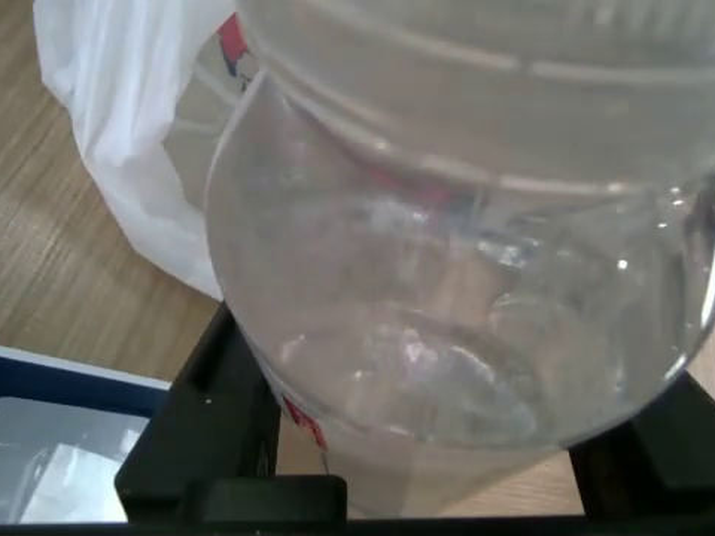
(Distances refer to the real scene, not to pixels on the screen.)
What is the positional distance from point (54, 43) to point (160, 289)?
12.6cm

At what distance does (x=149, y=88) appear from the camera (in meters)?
0.193

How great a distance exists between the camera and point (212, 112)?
1.020 feet

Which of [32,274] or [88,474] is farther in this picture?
[32,274]

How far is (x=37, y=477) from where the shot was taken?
5.98 inches

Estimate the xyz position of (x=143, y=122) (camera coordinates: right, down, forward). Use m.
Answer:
(-0.086, -0.059, 0.197)

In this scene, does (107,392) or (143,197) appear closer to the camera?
(107,392)

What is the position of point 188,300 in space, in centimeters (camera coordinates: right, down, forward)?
(-9.6, 1.8, 27.9)

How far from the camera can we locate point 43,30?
22.0 cm

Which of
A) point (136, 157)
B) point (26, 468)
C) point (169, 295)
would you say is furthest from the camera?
point (169, 295)

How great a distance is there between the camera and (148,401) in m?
0.179

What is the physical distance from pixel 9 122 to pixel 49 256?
60 millimetres

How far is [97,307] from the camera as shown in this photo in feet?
0.770

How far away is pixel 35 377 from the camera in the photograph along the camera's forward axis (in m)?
0.155

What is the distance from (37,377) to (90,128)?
10.4cm

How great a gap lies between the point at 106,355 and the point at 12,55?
0.463ft

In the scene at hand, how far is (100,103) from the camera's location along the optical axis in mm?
197

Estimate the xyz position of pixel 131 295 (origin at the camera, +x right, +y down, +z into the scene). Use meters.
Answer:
(-0.116, 0.014, 0.251)

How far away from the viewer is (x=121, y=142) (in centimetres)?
20.0

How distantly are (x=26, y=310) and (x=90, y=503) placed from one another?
3.69 inches

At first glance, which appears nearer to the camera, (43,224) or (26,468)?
(26,468)

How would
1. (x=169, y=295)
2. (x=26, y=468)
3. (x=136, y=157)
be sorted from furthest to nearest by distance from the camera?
(x=169, y=295), (x=136, y=157), (x=26, y=468)

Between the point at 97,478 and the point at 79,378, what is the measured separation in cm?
3.4
